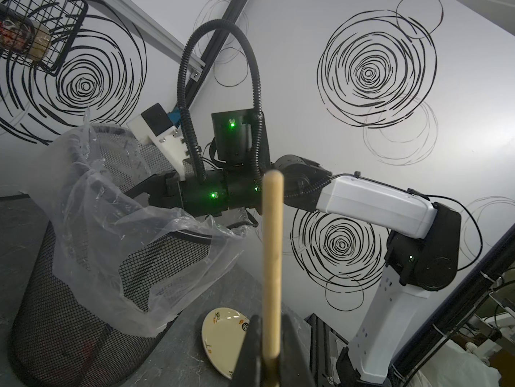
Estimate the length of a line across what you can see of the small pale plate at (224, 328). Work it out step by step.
Real size ≈ 12.0 cm
Opposite edges: (212, 364), (230, 308)
Apparent size = √((230 - 212)² + (364 - 308)²) = 59 px
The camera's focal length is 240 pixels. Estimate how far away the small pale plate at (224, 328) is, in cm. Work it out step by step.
Distance from the camera = focal length · real size / apparent size = 240 · 12.0 / 59 = 48.8 cm
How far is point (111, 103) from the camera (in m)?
0.596
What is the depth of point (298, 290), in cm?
79.8
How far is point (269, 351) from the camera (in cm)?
7.0
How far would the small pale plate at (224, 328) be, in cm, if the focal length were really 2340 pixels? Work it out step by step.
Distance from the camera = focal length · real size / apparent size = 2340 · 12.0 / 59 = 475.9 cm
